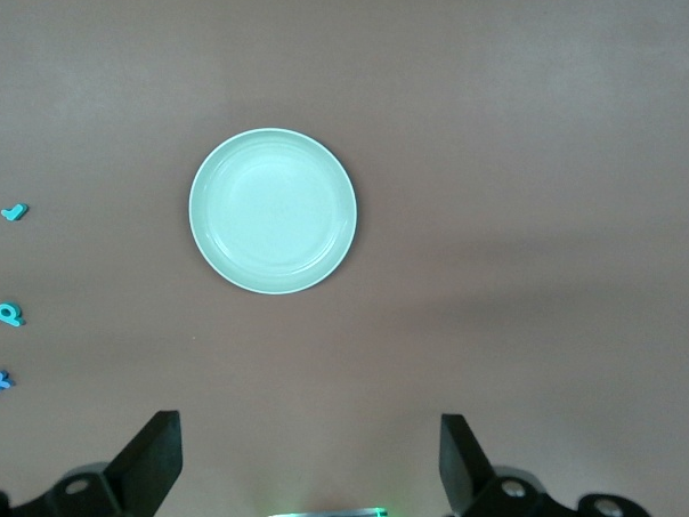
The green plate near (274, 210) appears at a camera distance of 54.5cm.
From the lens, the point at (208, 373) is about 59.8cm away.
Seen from the camera, the point at (476, 27) lies at a depth of 51.2cm.
The point at (135, 304) lies at roughly 57.0cm from the camera.
The range from the camera to the point at (7, 210) is 53.1cm.
